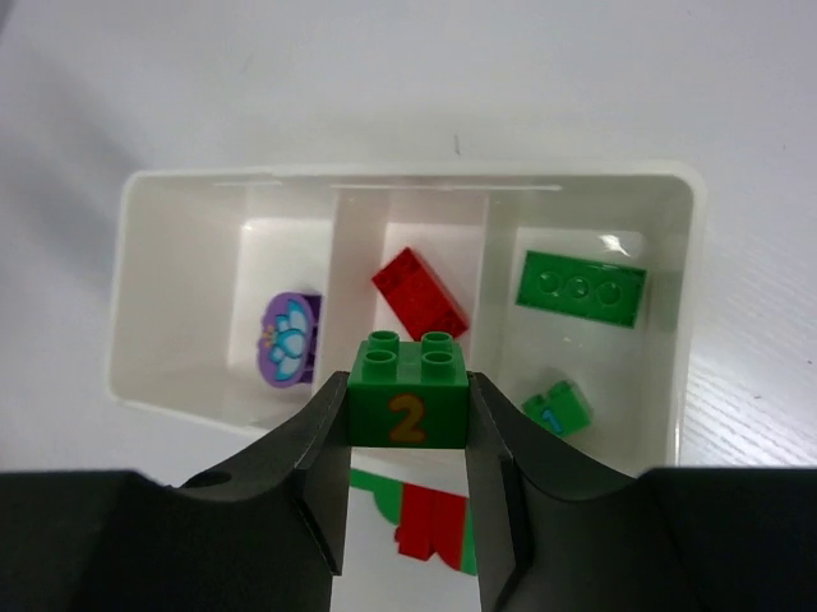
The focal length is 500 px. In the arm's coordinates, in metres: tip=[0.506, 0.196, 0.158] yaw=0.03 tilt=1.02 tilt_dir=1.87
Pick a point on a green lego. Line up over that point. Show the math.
Green lego: at (406, 392)
Spot straight below the gripper: (408, 384)
Gap right in the picture ~ 0.007 m
Gap up in the picture ~ -0.001 m
Picture right, in the arm's axes = (cos(yaw), sin(yaw)) = (cos(0.03), sin(0.03)) = (1.000, 0.030)
Picture up, in the arm's axes = (-sin(yaw), cos(yaw)) = (-0.030, 1.000)
Move = gap right * picture right + gap up * picture up = 0.007 * (1.000, 0.030) + (-0.001) * (-0.030, 1.000) = (0.007, -0.001) m
Target = tip + move = (0.506, 0.196) + (0.007, -0.001) = (0.513, 0.195) m
Distance to move = sqrt(0.007**2 + (-0.001)**2) = 0.007 m
Lined up before moving (within 0.02 m)? 0.007 < 0.02, so yes
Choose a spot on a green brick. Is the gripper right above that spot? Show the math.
Green brick: at (563, 413)
Spot straight below the gripper: (408, 384)
Gap right in the picture ~ 0.027 m
Gap up in the picture ~ -0.019 m
Picture right, in the arm's axes = (cos(yaw), sin(yaw)) = (cos(0.03), sin(0.03)) = (1.000, 0.030)
Picture up, in the arm's axes = (-sin(yaw), cos(yaw)) = (-0.030, 1.000)
Move = gap right * picture right + gap up * picture up = 0.027 * (1.000, 0.030) + (-0.019) * (-0.030, 1.000) = (0.028, -0.018) m
Target = tip + move = (0.506, 0.196) + (0.028, -0.018) = (0.534, 0.178) m
Distance to move = sqrt(0.028**2 + (-0.018)**2) = 0.033 m
Lined up (within 0.02 m)? 0.033 >= 0.02, so no
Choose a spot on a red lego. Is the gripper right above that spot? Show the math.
Red lego: at (410, 286)
Spot straight below the gripper: (408, 384)
Gap right in the picture ~ -0.058 m
Gap up in the picture ~ 0.054 m
Picture right, in the arm's axes = (cos(yaw), sin(yaw)) = (cos(0.03), sin(0.03)) = (1.000, 0.030)
Picture up, in the arm's axes = (-sin(yaw), cos(yaw)) = (-0.030, 1.000)
Move = gap right * picture right + gap up * picture up = -0.058 * (1.000, 0.030) + 0.054 * (-0.030, 1.000) = (-0.060, 0.052) m
Target = tip + move = (0.506, 0.196) + (-0.060, 0.052) = (0.446, 0.248) m
Distance to move = sqrt((-0.060)**2 + 0.052**2) = 0.079 m
Lined up (within 0.02 m)? 0.079 >= 0.02, so no
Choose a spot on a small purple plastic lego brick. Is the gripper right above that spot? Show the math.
Small purple plastic lego brick: at (287, 343)
Spot straight below the gripper: (408, 384)
Gap right in the picture ~ -0.142 m
Gap up in the picture ~ 0.021 m
Picture right, in the arm's axes = (cos(yaw), sin(yaw)) = (cos(0.03), sin(0.03)) = (1.000, 0.030)
Picture up, in the arm's axes = (-sin(yaw), cos(yaw)) = (-0.030, 1.000)
Move = gap right * picture right + gap up * picture up = -0.142 * (1.000, 0.030) + 0.021 * (-0.030, 1.000) = (-0.143, 0.017) m
Target = tip + move = (0.506, 0.196) + (-0.143, 0.017) = (0.363, 0.213) m
Distance to move = sqrt((-0.143)**2 + 0.017**2) = 0.144 m
Lined up (within 0.02 m)? 0.144 >= 0.02, so no
